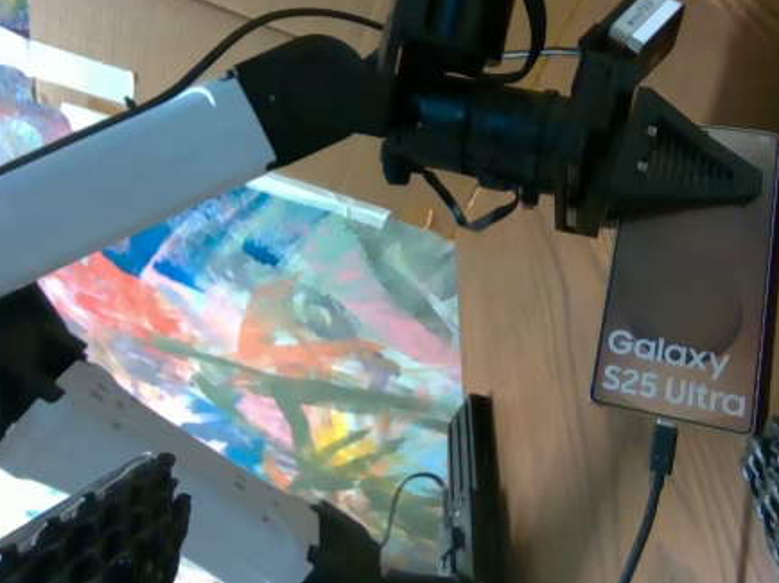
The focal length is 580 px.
Ignoring left-right and up-down, how far ahead of the fingers along the tool axis is the phone? Use a full sentence.
Depth-wise, along the approach, the phone lies in front of the fingers by 19.4 centimetres.
left or right of the gripper, the phone? Tell me briefly.
The phone is positioned to the gripper's right.
